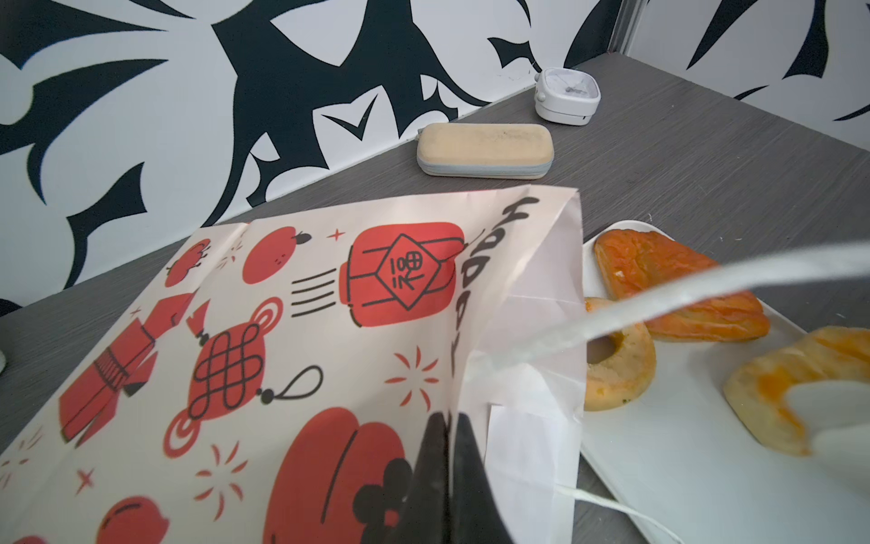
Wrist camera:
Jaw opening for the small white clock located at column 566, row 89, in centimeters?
9.3 cm
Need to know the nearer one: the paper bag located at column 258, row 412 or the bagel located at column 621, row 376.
the paper bag
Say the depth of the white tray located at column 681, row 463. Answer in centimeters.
22.2 cm
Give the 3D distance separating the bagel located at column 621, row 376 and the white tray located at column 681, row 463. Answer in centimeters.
7.1 cm
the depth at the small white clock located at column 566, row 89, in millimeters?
466 mm
